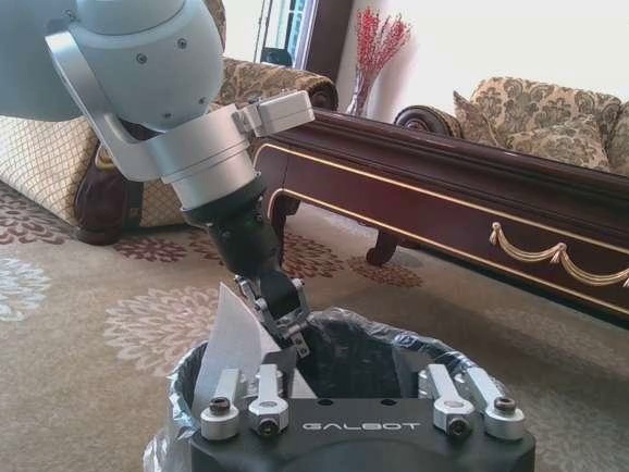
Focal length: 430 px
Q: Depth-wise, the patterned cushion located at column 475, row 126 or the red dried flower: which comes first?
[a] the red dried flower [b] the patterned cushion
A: b
